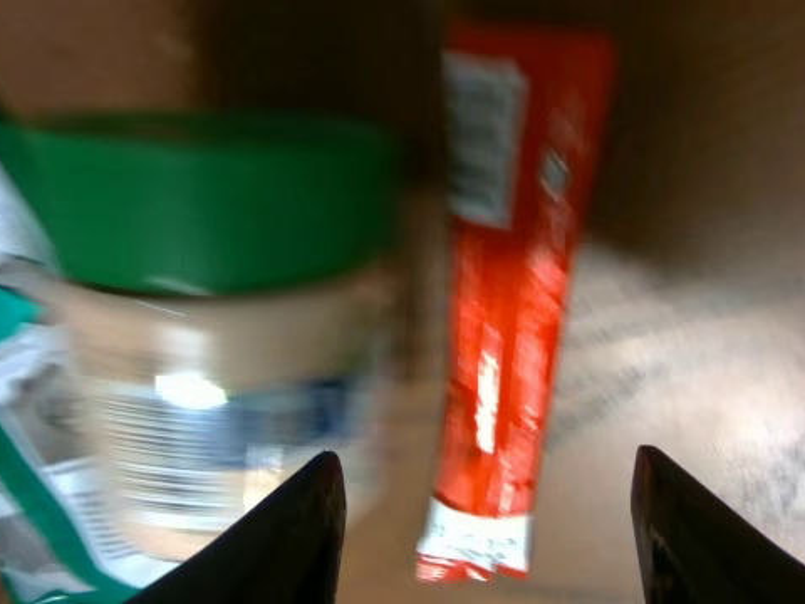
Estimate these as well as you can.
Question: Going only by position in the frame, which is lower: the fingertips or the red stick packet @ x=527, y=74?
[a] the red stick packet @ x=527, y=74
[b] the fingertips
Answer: b

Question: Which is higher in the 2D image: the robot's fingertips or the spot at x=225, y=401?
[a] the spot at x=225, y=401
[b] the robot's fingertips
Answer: a

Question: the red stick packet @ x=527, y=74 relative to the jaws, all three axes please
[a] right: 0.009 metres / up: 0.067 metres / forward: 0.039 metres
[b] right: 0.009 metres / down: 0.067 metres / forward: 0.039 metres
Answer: a

